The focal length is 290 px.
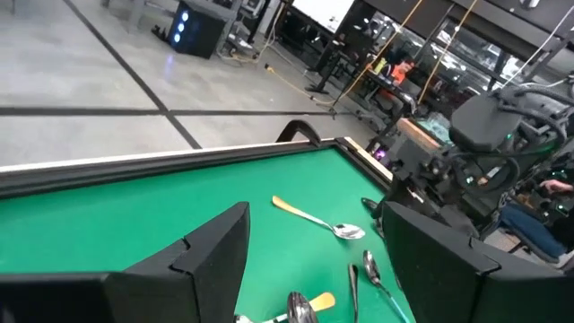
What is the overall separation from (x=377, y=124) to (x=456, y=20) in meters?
1.89

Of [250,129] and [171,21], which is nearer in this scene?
[250,129]

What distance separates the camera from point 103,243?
271 millimetres

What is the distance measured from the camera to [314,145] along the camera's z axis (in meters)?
0.71

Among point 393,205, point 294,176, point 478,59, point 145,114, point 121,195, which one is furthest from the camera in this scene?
point 478,59

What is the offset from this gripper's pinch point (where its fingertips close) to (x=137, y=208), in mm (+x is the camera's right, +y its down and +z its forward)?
(-180, 30, 213)

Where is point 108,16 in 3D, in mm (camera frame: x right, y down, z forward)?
(-1786, -1451, 2822)

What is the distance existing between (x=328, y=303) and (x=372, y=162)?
1.833 ft

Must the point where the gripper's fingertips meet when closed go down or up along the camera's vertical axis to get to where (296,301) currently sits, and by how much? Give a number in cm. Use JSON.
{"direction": "down", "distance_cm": 12.6}

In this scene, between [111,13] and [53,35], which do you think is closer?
[53,35]

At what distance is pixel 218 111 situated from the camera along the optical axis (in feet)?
8.09

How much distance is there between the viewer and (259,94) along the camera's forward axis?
327.0 cm

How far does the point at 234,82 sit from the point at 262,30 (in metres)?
2.55

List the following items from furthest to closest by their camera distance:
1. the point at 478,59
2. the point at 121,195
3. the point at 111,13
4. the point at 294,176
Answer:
the point at 478,59
the point at 111,13
the point at 294,176
the point at 121,195

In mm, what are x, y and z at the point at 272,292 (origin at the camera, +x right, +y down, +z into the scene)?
(-20, 146, 329)

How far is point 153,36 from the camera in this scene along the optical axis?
3.02m

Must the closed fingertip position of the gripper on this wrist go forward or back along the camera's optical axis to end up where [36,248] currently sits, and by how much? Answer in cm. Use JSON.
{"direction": "forward", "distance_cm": 12.8}

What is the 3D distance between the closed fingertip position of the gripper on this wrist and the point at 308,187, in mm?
452

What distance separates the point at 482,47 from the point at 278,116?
333.0 centimetres

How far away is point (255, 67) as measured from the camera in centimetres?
397.2

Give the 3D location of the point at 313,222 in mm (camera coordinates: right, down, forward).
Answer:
(39, 95, 479)

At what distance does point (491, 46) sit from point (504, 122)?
492.5cm

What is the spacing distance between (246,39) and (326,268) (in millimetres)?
4605

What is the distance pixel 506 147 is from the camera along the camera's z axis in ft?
1.07

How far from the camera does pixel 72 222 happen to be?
0.27m

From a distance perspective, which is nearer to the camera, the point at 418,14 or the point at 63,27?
the point at 63,27

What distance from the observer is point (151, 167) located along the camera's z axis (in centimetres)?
37.0
